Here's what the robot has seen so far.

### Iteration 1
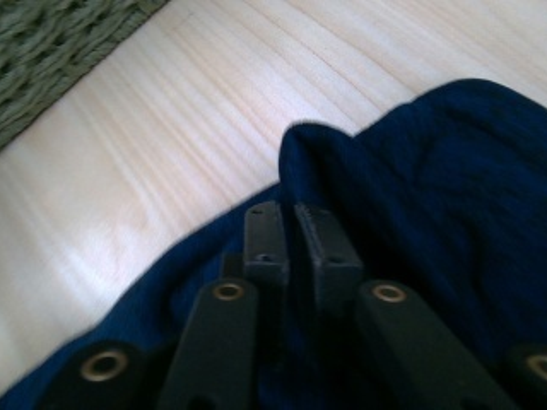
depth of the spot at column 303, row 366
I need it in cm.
The camera is 8.5 cm from the spot at column 303, row 366.

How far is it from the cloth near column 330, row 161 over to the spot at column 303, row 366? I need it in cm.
About 5.9 cm apart.

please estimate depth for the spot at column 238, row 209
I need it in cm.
About 12.8 cm from the camera.

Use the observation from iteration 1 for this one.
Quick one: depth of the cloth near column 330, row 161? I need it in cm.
Roughly 11.5 cm.

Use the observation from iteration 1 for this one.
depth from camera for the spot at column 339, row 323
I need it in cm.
Its depth is about 7.5 cm.


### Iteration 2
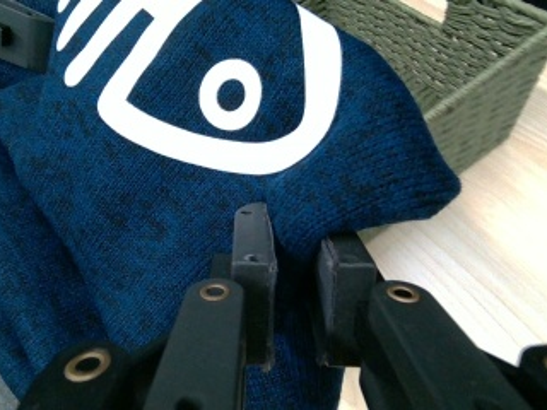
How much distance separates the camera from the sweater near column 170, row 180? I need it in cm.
It's roughly 13.2 cm from the lens.


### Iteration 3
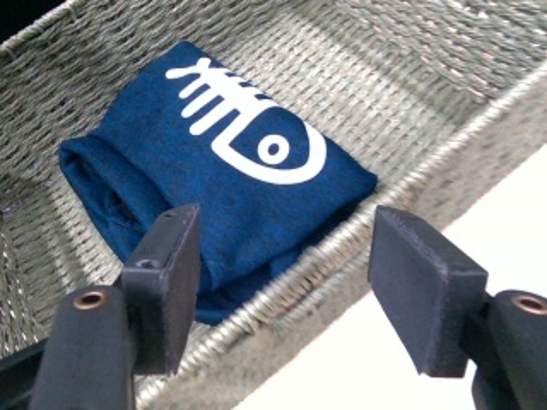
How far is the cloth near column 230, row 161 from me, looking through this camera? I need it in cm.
Close to 25.2 cm.

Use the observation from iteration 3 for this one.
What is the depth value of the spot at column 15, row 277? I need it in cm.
Maybe 28.0 cm.

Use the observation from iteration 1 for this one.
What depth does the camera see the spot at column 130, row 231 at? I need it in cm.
About 14.6 cm from the camera.

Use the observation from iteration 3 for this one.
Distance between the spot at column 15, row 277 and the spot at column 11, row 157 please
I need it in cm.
Best guess: 10.0 cm.

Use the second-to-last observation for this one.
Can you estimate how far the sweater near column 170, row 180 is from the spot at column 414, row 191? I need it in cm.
It's about 8.2 cm.

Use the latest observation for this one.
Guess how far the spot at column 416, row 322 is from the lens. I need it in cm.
The depth is 7.9 cm.

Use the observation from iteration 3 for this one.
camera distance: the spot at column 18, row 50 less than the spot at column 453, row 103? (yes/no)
Yes

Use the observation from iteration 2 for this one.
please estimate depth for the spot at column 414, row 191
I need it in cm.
Estimated at 8.9 cm.

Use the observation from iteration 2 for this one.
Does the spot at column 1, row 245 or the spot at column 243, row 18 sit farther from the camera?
The spot at column 1, row 245.

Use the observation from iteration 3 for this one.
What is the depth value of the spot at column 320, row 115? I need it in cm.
Close to 31.7 cm.

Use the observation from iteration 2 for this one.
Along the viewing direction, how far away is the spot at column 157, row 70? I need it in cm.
I'd say 13.4 cm.

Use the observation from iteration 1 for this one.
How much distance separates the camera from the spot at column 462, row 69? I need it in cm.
Approximately 14.7 cm.

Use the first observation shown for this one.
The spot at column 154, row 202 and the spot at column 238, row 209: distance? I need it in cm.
Around 4.2 cm.

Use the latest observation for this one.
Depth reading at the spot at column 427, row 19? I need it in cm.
About 29.3 cm.

